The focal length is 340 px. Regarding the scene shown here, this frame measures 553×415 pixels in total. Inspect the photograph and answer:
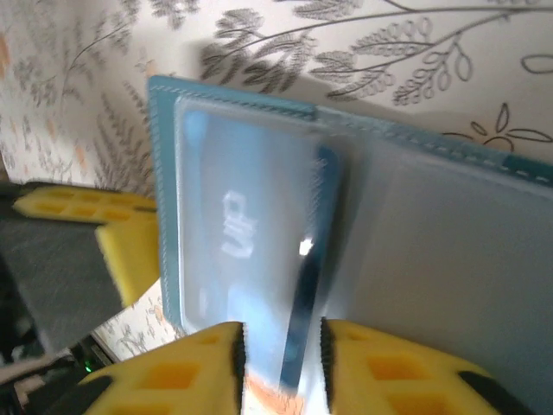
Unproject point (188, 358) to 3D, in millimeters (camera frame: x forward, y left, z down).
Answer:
(70, 19, 31)

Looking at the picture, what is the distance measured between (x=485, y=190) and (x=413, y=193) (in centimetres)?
1.3

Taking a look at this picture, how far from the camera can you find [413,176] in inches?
2.69

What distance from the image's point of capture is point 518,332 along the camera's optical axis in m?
0.062

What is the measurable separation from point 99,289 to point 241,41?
0.332 feet

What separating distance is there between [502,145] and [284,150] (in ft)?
0.148

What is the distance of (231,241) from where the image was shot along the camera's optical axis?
10.5 cm

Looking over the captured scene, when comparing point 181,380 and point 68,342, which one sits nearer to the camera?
point 181,380

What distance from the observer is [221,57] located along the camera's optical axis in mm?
110

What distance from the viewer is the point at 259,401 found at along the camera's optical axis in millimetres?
155

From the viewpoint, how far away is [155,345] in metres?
0.232

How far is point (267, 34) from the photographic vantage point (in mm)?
95

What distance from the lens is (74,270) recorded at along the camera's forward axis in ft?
0.395

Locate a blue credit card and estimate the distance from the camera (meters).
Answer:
(242, 251), 0.102 meters

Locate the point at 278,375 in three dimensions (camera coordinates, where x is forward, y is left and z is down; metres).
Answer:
(0.108, 0.000, 0.054)

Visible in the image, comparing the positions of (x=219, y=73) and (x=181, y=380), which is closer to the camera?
(x=181, y=380)

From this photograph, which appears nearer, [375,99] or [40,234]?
[375,99]

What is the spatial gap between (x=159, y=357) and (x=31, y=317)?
84mm
